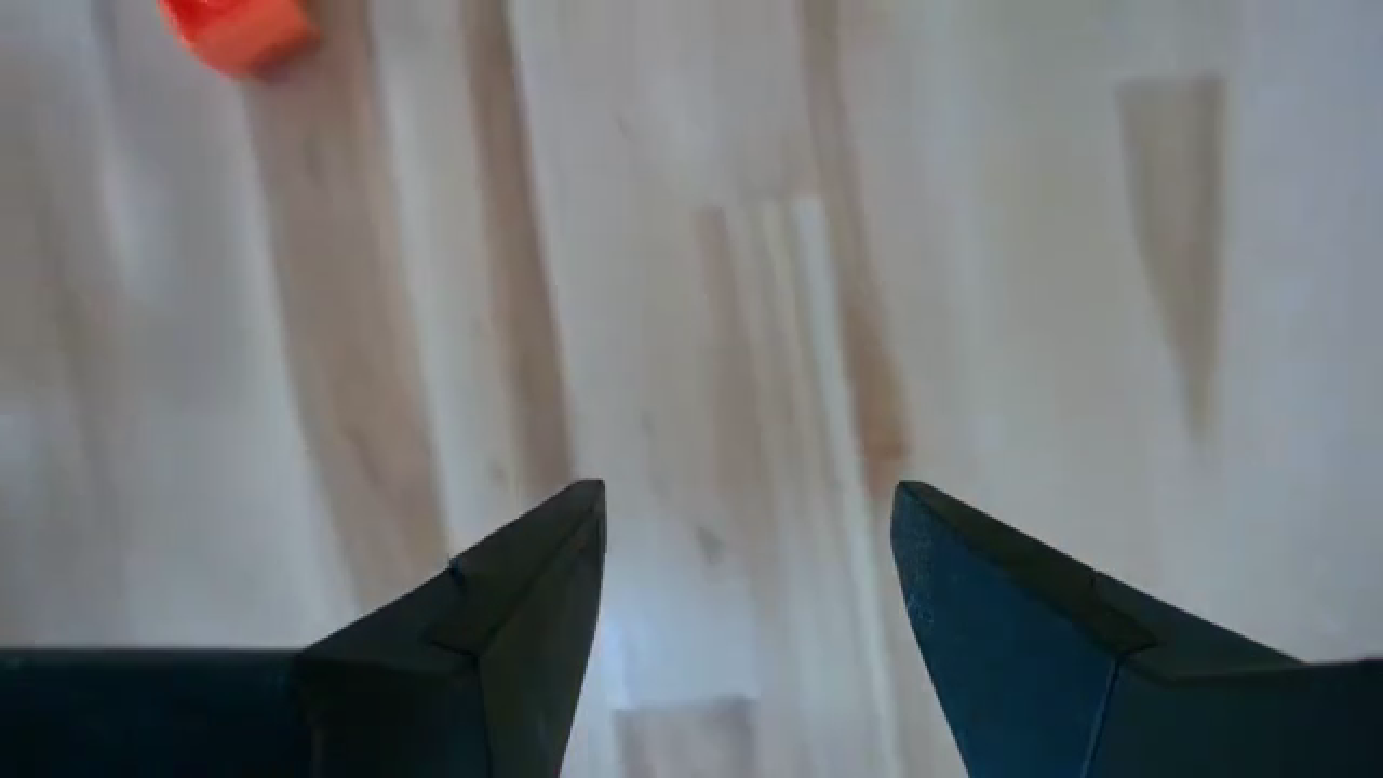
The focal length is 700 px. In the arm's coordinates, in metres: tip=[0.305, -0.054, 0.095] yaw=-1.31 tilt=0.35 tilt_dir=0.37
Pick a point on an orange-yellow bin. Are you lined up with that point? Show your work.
Orange-yellow bin: at (243, 33)
Going straight down, the gripper lands at: (745, 457)
Error right in the picture ~ -0.147 m
Error up in the picture ~ 0.126 m
Picture right, in the arm's axes = (cos(yaw), sin(yaw)) = (cos(-1.31), sin(-1.31)) = (0.258, -0.966)
Picture up, in the arm's axes = (-sin(yaw), cos(yaw)) = (0.966, 0.258)
Move = error right * picture right + error up * picture up = -0.147 * (0.258, -0.966) + 0.126 * (0.966, 0.258) = (0.084, 0.175) m
Goal = tip + move = (0.305, -0.054) + (0.084, 0.175) = (0.389, 0.121) m
Distance to move = sqrt(0.084**2 + 0.175**2) = 0.194 m
Lined up (within 0.02 m)? 0.194 >= 0.02, so no
